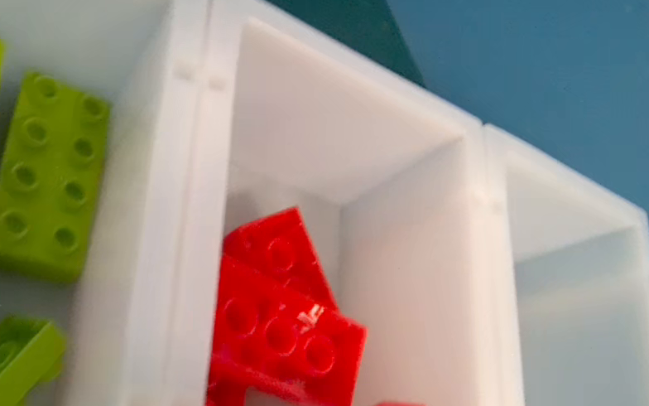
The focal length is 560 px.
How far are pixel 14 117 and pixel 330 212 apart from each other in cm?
14.3

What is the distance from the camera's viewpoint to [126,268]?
0.135m

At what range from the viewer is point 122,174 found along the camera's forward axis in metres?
0.162

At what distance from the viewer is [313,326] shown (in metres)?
0.193

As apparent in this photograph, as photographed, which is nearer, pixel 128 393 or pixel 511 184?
pixel 128 393

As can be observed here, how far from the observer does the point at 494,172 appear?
0.226 m

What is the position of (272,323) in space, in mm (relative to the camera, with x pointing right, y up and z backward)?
(-18, -39, -184)

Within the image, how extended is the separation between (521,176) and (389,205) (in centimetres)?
5.3

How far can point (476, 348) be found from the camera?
19.4cm

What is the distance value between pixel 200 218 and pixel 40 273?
0.070 metres

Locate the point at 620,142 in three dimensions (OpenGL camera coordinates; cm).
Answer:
(16.5, 2.9, -34.8)

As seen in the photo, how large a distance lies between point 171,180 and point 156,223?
12 mm

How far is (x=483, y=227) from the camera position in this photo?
0.213 m

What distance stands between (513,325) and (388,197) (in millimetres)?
71

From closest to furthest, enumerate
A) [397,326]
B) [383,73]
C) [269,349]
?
1. [269,349]
2. [383,73]
3. [397,326]

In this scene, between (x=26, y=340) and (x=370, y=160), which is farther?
(x=370, y=160)

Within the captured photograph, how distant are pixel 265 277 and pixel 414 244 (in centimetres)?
7.1

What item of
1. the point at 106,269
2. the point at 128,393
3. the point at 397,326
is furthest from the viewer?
the point at 397,326

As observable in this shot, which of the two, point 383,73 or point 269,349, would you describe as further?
point 383,73

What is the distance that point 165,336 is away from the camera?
12.6 centimetres

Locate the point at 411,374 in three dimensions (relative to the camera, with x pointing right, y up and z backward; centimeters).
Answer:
(3.2, -6.3, -21.4)

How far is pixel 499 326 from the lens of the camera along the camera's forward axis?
7.88 inches

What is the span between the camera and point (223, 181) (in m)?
0.149
